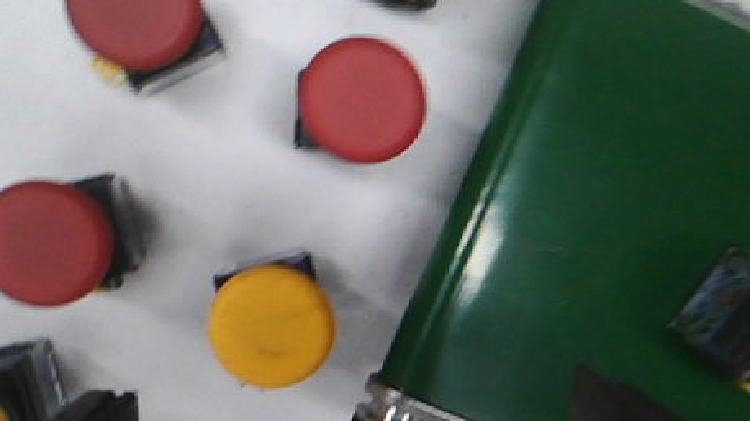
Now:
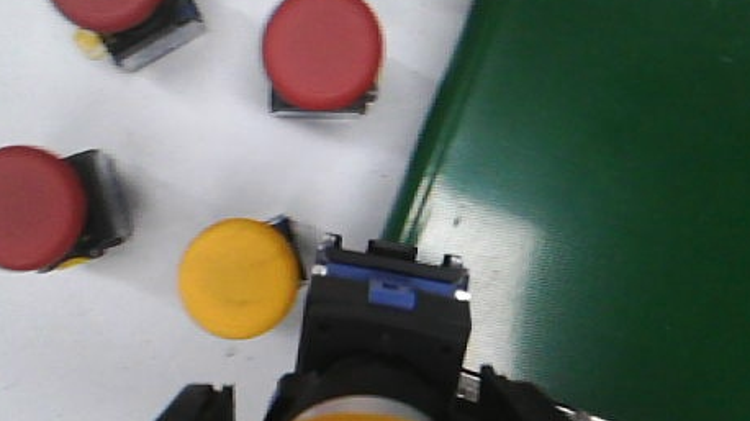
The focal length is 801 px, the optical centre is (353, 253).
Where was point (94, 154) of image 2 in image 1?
[110, 181]
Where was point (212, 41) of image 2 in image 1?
[231, 69]
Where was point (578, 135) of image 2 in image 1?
[615, 197]
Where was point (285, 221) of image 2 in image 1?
[308, 258]
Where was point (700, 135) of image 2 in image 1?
[731, 203]
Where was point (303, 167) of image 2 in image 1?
[321, 202]
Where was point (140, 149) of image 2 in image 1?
[153, 175]
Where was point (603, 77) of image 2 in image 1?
[642, 141]
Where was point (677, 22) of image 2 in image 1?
[716, 90]
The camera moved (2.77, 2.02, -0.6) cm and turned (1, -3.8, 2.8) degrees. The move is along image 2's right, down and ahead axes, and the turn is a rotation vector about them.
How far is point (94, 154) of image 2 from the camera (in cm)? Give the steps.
Match in image 1: (110, 181)
Lens distortion: small
Without the rotation = (110, 181) rotated by (-1, 3.8, -2.8) degrees = (164, 207)
Shift in x = 164 - 94 = 70 px
Pixels from centre = 164 - 353 = -189 px
Depth = (focal length × move right - pixels from centre × move ahead) / shift = (801 × 2.77 - (-189) × (-0.6)) / 70 = (2218.77 - 113.4) / 70 = 2105.37 / 70 = 30.1 cm
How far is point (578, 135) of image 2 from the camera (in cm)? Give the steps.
Match in image 1: (615, 197)
Lens distortion: small
Without the rotation = (615, 197) rotated by (-1, 3.8, -2.8) degrees = (672, 196)
Shift in x = 672 - 578 = 94 px
Pixels from centre = 672 - 353 = 319 px
Depth = (focal length × move right - pixels from centre × move ahead) / shift = (801 × 2.77 - 319 × (-0.6)) / 94 = (2218.77 - (-191.4)) / 94 = 2410.17 / 94 = 25.6 cm
